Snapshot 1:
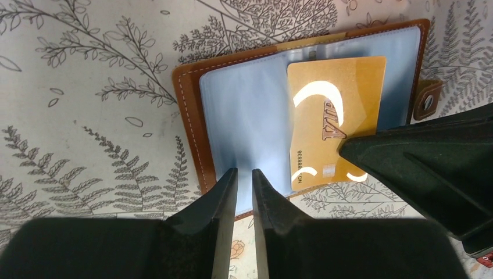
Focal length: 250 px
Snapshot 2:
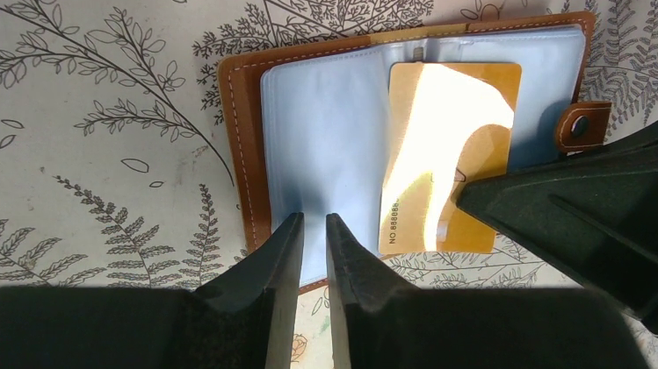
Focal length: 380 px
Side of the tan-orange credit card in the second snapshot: right.
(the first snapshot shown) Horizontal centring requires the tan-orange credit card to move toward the left.
